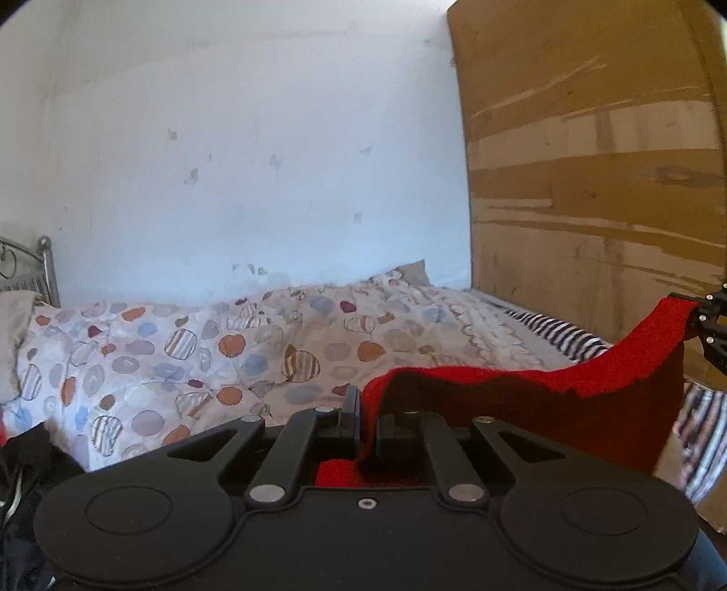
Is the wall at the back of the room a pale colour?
Yes, the back wall is a pale white or light blue.
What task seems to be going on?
A piece of red fabric is being held up and stretched out, perhaps to fold it.
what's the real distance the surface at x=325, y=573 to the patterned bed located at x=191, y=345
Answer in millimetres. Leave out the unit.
714
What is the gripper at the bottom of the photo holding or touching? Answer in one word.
Cloth
